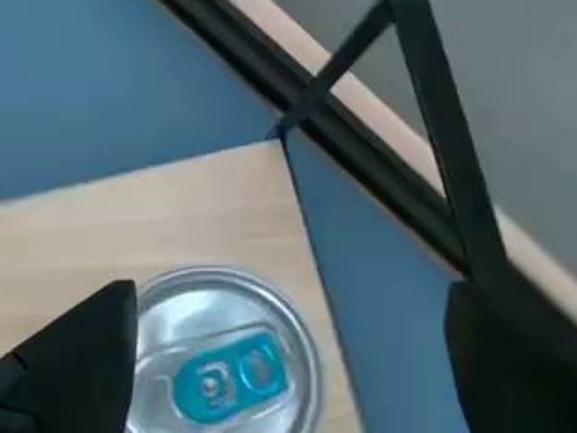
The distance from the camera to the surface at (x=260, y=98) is 30.9 centimeters.
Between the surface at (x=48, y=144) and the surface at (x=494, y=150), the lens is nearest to the surface at (x=48, y=144).
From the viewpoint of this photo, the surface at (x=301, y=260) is 27.6 centimeters away.
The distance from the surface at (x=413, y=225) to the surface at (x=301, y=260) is 7.7 centimeters.
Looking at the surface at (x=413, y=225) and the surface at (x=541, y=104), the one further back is the surface at (x=541, y=104).
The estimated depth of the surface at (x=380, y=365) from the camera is 30.3 centimeters.
